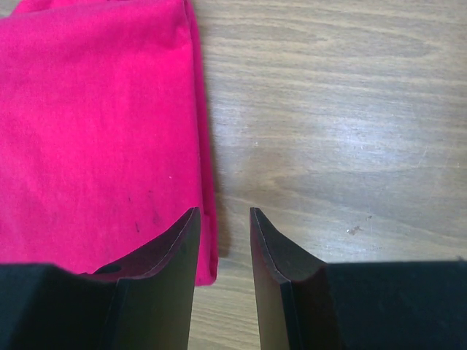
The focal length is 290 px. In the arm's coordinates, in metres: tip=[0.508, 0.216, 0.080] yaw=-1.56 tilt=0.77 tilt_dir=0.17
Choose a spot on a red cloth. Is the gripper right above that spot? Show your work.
Red cloth: at (106, 160)
Going straight down, the gripper lands at: (239, 194)
Error right in the picture ≈ -0.086 m
Error up in the picture ≈ 0.027 m
Picture right, in the arm's axes = (cos(yaw), sin(yaw)) = (cos(-1.56), sin(-1.56)) = (0.011, -1.000)
Picture up, in the arm's axes = (-sin(yaw), cos(yaw)) = (1.000, 0.011)
Move = error right × picture right + error up × picture up = -0.086 × (0.011, -1.000) + 0.027 × (1.000, 0.011) = (0.026, 0.086) m
Goal = tip + move = (0.508, 0.216) + (0.026, 0.086) = (0.534, 0.302) m
Distance to move = √(0.026² + 0.086²) = 0.090 m
Lined up (within 0.02 m)? 0.090 ≥ 0.02, so no
